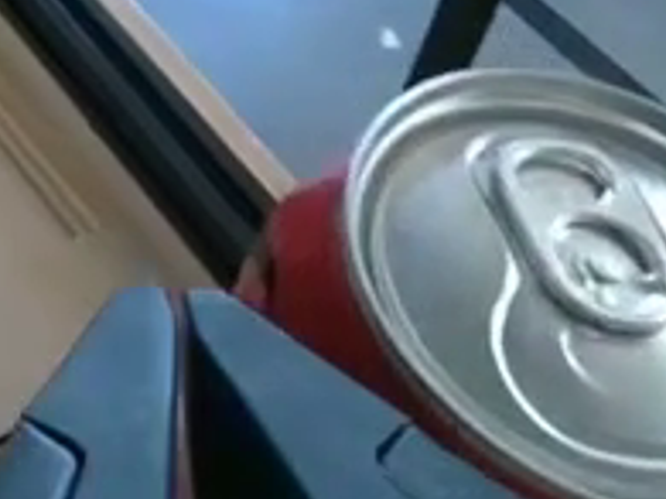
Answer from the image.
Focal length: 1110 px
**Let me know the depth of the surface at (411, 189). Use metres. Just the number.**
0.12

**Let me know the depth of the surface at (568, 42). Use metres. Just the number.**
1.87

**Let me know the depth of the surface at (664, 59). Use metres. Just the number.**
1.91

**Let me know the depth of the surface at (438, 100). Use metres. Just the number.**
0.13

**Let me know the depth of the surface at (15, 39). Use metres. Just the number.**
0.35

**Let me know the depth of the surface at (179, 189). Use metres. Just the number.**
0.32

